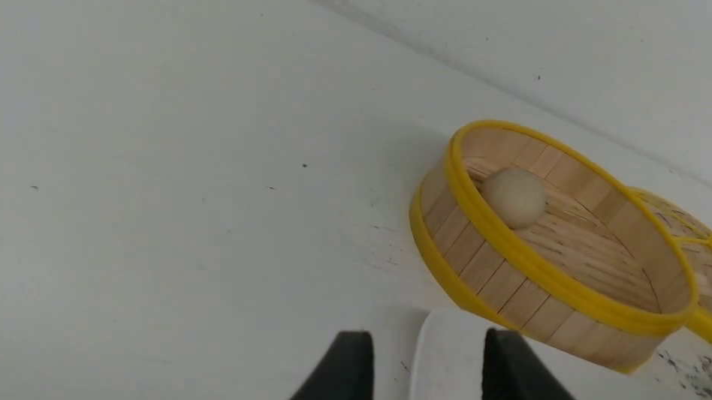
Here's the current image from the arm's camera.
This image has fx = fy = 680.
(1) Estimate the camera's range to the spot at (585, 217). In cm, please. Tell me briefly.
Solution: Somewhere near 60.5 centimetres.
(2) Estimate the camera's range to the spot at (538, 275). In cm, please. Tell me briefly.
Solution: Somewhere near 43.2 centimetres.
(3) Estimate the camera's range to the spot at (28, 259). In cm, please. Tell me briefly.
Solution: Somewhere near 33.9 centimetres.
(4) Estimate the camera's range to the spot at (628, 366). In cm, please. Tell me briefly.
Solution: Somewhere near 47.9 centimetres.
(5) Estimate the camera's range to the spot at (324, 82). In cm, please. Tell me briefly.
Solution: Somewhere near 63.6 centimetres.
(6) Estimate the camera's range to the spot at (592, 68). In cm, please. Tell me briefly.
Solution: Somewhere near 82.8 centimetres.
(7) How far off is the spot at (32, 85) from whoever took this picture? In cm, please. Answer in a sentence.
Solution: The spot at (32, 85) sits about 44.1 centimetres away.
